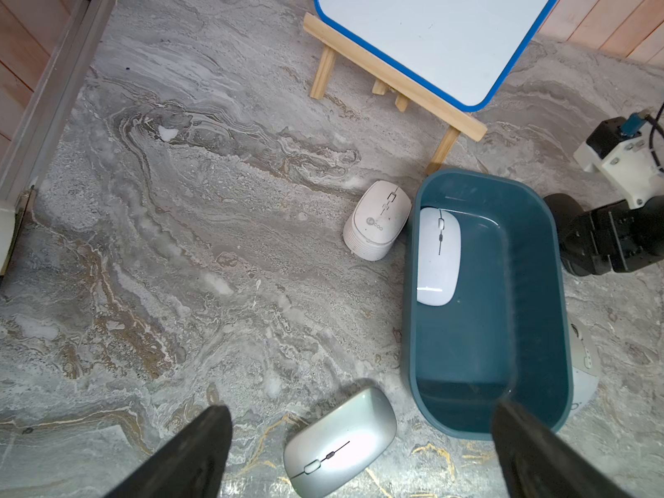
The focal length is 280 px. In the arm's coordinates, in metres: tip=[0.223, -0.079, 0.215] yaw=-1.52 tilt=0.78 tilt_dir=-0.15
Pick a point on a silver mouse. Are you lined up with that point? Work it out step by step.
Silver mouse: pixel (334, 448)
Spot straight below the gripper: (327, 364)
Gap right in the picture ~ 0.008 m
Gap up in the picture ~ -0.067 m
Picture right, in the arm's axes = (cos(yaw), sin(yaw)) = (cos(-1.52), sin(-1.52)) = (0.051, -0.999)
Picture up, in the arm's axes = (-sin(yaw), cos(yaw)) = (0.999, 0.051)
Move = gap right * picture right + gap up * picture up = 0.008 * (0.051, -0.999) + (-0.067) * (0.999, 0.051) = (-0.067, -0.011) m
New position = tip + move = (0.223, -0.079) + (-0.067, -0.011) = (0.156, -0.090) m
Length of the move = sqrt((-0.067)**2 + (-0.011)**2) = 0.068 m
Lined up (within 0.02 m)? 0.068 >= 0.02, so no
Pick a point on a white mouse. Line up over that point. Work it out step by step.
White mouse: pixel (439, 227)
Spot straight below the gripper: (327, 364)
Gap right in the picture ~ 0.119 m
Gap up in the picture ~ 0.134 m
Picture right, in the arm's axes = (cos(yaw), sin(yaw)) = (cos(-1.52), sin(-1.52)) = (0.051, -0.999)
Picture up, in the arm's axes = (-sin(yaw), cos(yaw)) = (0.999, 0.051)
Move = gap right * picture right + gap up * picture up = 0.119 * (0.051, -0.999) + 0.134 * (0.999, 0.051) = (0.140, -0.112) m
New position = tip + move = (0.223, -0.079) + (0.140, -0.112) = (0.363, -0.191) m
Length of the move = sqrt(0.140**2 + (-0.112)**2) = 0.179 m
Lined up before the move (within 0.02 m)? 0.179 >= 0.02, so no
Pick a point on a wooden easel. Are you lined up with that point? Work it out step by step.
Wooden easel: pixel (392, 80)
Spot straight below the gripper: (327, 364)
Gap right in the picture ~ 0.055 m
Gap up in the picture ~ 0.265 m
Picture right, in the arm's axes = (cos(yaw), sin(yaw)) = (cos(-1.52), sin(-1.52)) = (0.051, -0.999)
Picture up, in the arm's axes = (-sin(yaw), cos(yaw)) = (0.999, 0.051)
Move = gap right * picture right + gap up * picture up = 0.055 * (0.051, -0.999) + 0.265 * (0.999, 0.051) = (0.268, -0.041) m
New position = tip + move = (0.223, -0.079) + (0.268, -0.041) = (0.491, -0.120) m
Length of the move = sqrt(0.268**2 + (-0.041)**2) = 0.271 m
Lined up (within 0.02 m)? 0.271 >= 0.02, so no
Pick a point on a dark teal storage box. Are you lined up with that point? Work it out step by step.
Dark teal storage box: pixel (483, 346)
Spot straight below the gripper: (327, 364)
Gap right in the picture ~ 0.177 m
Gap up in the picture ~ 0.014 m
Picture right, in the arm's axes = (cos(yaw), sin(yaw)) = (cos(-1.52), sin(-1.52)) = (0.051, -0.999)
Picture up, in the arm's axes = (-sin(yaw), cos(yaw)) = (0.999, 0.051)
Move = gap right * picture right + gap up * picture up = 0.177 * (0.051, -0.999) + 0.014 * (0.999, 0.051) = (0.023, -0.176) m
New position = tip + move = (0.223, -0.079) + (0.023, -0.176) = (0.246, -0.255) m
Length of the move = sqrt(0.023**2 + (-0.176)**2) = 0.177 m
Lined up (within 0.02 m)? 0.177 >= 0.02, so no
